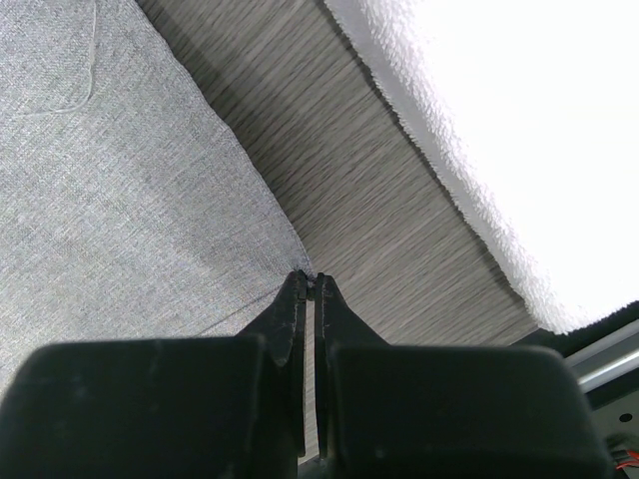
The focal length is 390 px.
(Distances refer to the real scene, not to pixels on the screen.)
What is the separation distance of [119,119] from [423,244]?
0.448ft

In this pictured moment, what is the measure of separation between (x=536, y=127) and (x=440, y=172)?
0.036m

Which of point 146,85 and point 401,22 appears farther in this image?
point 146,85

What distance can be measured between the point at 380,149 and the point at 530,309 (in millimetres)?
92

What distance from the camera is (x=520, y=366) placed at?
0.034m

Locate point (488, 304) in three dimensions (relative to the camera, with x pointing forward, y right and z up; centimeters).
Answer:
(18.7, 8.1, -3.2)

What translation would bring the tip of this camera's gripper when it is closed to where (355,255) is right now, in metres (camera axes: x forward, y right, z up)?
(0.030, 0.019, 0.010)

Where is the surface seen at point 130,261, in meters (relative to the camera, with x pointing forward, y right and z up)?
(0.175, -0.086, -0.010)

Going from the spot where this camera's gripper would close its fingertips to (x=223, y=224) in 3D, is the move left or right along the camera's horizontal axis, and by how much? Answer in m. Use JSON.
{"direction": "left", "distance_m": 0.040}

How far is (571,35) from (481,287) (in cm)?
10.9

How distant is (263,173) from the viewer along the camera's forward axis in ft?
0.543

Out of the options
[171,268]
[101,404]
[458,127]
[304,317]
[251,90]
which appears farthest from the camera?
[171,268]

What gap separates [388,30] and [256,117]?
0.063 m

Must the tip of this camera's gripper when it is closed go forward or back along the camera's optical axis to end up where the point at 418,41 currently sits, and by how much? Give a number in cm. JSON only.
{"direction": "back", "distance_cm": 3.4}

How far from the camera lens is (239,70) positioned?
15.0cm

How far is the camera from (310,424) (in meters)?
0.103

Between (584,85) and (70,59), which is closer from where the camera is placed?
(584,85)

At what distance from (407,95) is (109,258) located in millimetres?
144

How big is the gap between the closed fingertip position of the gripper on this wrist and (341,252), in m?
0.034

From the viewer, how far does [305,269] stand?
0.177 metres

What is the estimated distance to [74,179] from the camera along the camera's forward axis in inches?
6.30

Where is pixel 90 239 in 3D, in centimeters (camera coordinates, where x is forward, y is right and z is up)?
(17.1, -10.2, 0.0)

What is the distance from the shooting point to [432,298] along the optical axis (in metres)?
0.187

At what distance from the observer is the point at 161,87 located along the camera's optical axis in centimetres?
14.7

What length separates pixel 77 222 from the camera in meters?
0.168

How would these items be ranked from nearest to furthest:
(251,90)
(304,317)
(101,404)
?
(101,404) < (304,317) < (251,90)

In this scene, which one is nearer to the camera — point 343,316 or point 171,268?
point 343,316
